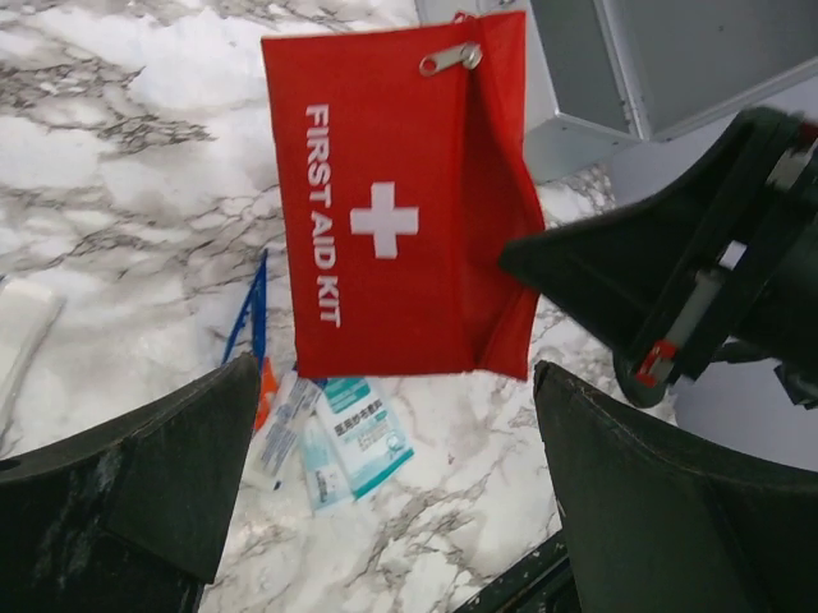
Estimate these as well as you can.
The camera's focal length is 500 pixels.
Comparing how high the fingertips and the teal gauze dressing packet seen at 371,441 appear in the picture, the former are higher.
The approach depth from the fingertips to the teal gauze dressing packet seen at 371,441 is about 7.8 centimeters.
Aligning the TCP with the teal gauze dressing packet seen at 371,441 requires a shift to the left.
